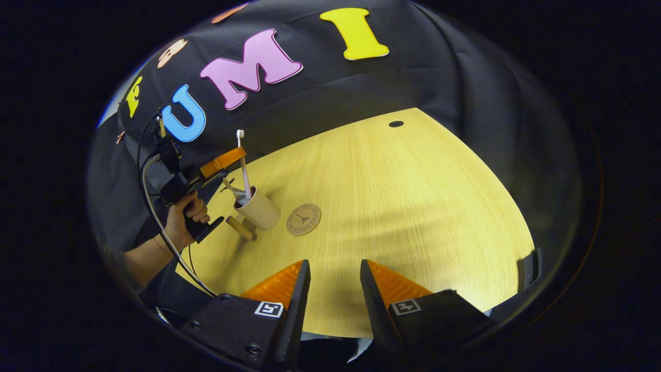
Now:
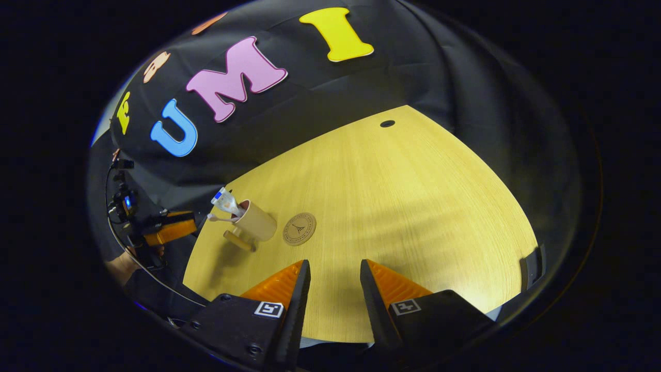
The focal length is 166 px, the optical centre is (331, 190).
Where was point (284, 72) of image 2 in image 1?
[299, 66]
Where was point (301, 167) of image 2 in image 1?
[308, 160]
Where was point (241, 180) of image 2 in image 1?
[245, 169]
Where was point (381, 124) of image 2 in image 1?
[389, 124]
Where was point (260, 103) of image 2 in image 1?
[272, 94]
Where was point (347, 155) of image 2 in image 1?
[355, 151]
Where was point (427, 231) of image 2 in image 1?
[431, 230]
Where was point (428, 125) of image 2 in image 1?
[436, 128]
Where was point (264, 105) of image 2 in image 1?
[276, 96]
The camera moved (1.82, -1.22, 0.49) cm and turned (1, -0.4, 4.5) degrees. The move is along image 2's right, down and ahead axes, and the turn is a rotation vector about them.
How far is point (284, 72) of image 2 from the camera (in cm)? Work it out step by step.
In image 1: (299, 66)
Lens distortion: too large to triangulate
Depth by eye ≈ 43.9 cm
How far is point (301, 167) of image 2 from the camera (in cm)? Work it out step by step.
In image 1: (308, 160)
Lens distortion: small
With the camera's turn undone = (308, 160) rotated by (-1, 0.4, -4.5) degrees = (307, 165)
Parallax in x = 307 - 301 = 6 px, too small to triangulate
Depth by eye ≈ 58.7 cm
